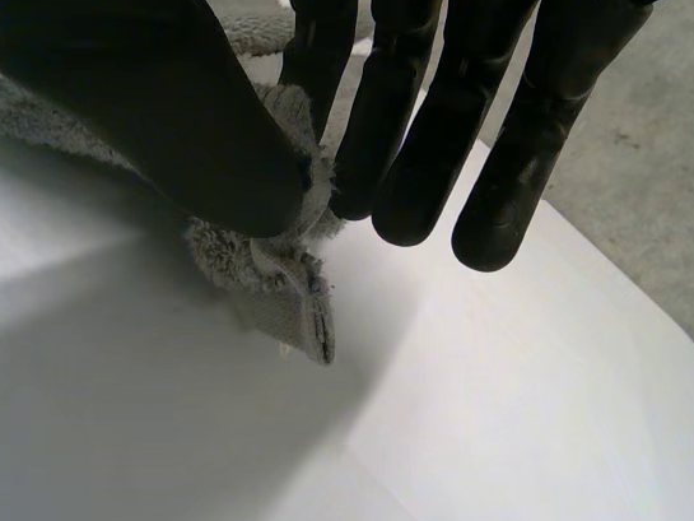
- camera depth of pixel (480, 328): 267 mm.
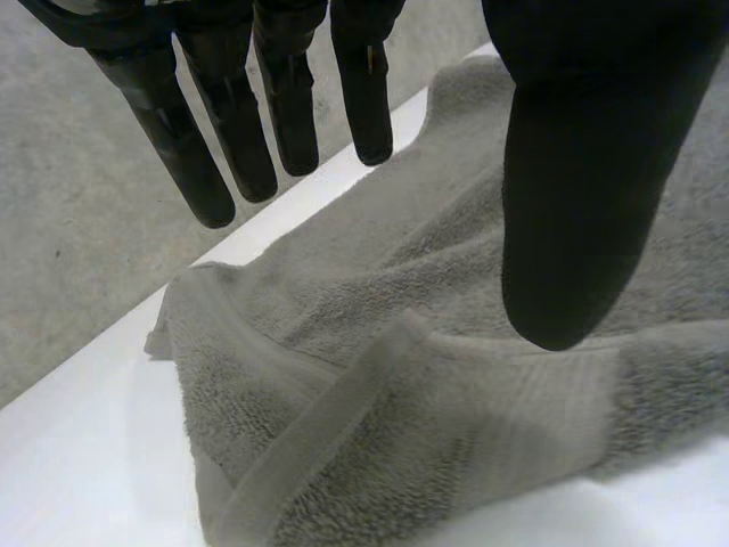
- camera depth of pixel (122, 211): 546 mm.
